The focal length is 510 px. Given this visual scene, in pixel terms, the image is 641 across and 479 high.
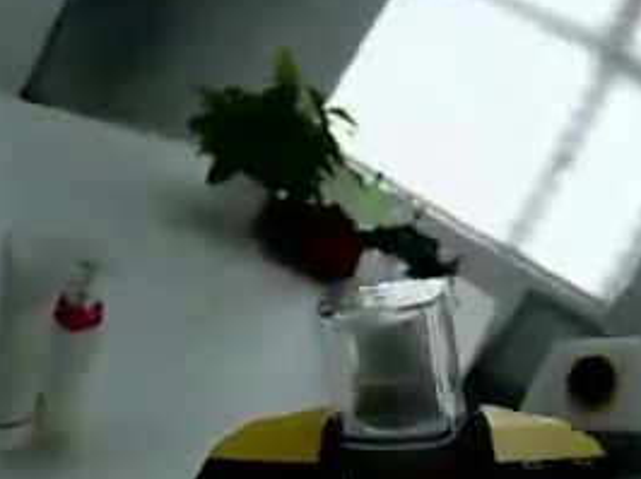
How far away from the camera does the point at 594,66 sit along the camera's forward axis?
6.696 ft

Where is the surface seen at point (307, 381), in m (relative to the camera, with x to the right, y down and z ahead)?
(-0.021, 0.192, 0.675)

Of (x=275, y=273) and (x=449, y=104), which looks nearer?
(x=275, y=273)

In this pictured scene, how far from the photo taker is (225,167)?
101.8cm

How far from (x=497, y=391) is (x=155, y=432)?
4.316 ft

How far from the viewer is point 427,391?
0.322 feet

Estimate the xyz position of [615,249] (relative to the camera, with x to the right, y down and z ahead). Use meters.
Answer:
(1.326, 0.065, 2.036)

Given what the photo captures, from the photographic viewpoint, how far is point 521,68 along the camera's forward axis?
2.177 m

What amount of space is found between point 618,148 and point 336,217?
1.598 metres

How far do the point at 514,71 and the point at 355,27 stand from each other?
83.5 cm

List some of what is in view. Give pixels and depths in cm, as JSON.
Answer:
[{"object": "potted plant", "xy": [287, 157], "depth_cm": 104.0}, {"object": "bottle", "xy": [393, 398], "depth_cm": 9.9}]

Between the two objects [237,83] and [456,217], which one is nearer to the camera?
[456,217]

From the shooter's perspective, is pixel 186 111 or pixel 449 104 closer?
pixel 449 104

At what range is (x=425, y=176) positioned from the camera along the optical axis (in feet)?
7.765

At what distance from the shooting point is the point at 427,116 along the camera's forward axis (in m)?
2.355

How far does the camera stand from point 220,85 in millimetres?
2699

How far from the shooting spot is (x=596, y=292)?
6.815ft

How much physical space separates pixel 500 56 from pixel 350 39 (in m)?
0.758
